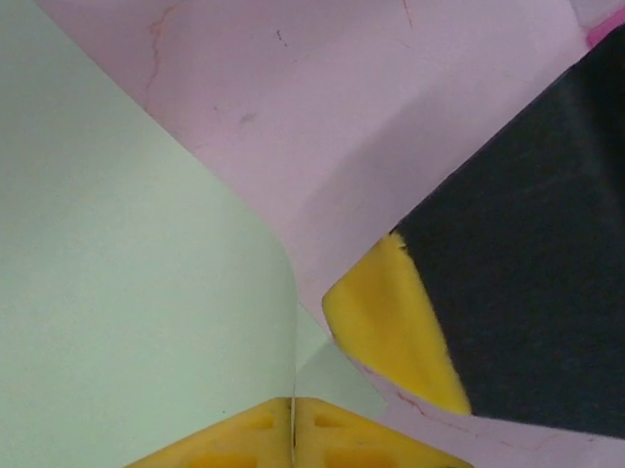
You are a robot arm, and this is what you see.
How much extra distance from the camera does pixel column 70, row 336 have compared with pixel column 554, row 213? ~4.7cm
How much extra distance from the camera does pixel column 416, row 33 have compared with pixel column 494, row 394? ~11.4cm
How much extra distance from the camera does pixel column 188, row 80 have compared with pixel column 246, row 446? ~7.8cm
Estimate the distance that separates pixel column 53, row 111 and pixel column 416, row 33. ~14.1cm
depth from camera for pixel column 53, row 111 ~12.9cm
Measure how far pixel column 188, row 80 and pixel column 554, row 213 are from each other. ~11.7cm
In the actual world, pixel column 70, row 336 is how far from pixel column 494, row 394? ~10.3cm
